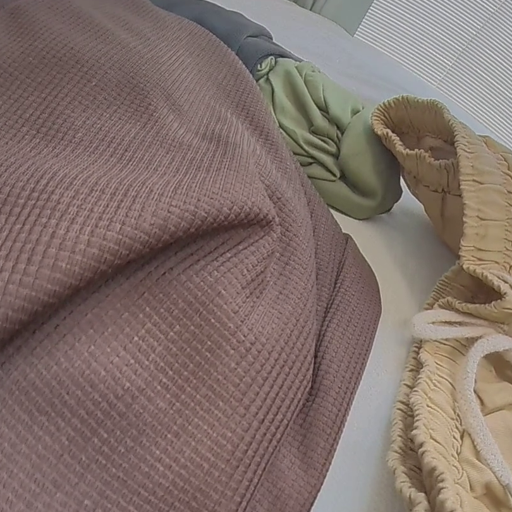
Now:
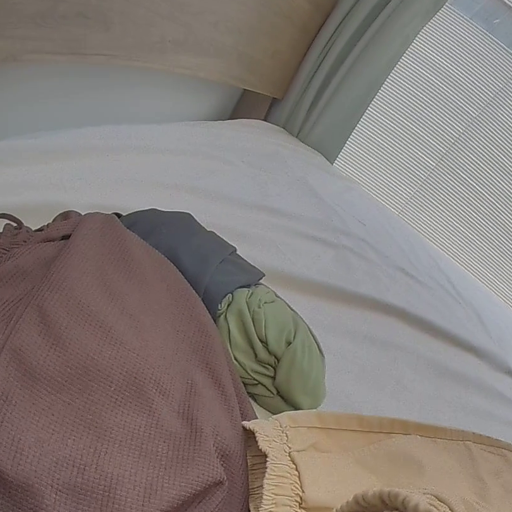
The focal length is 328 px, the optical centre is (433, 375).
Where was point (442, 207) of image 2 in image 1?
[468, 92]
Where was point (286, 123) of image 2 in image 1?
out of view
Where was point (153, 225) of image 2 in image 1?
[171, 3]
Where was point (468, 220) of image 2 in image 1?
[496, 108]
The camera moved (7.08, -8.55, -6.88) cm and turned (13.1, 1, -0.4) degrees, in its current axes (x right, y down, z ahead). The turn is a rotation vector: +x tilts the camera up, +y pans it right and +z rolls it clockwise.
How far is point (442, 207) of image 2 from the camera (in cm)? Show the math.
Same point in image 1: (468, 92)
Lens distortion: too large to triangulate
Depth ≈ 112.1 cm
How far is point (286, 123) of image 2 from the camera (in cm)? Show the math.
Same point in image 1: out of view, so can't triangulate
Depth ≈ 83.7 cm
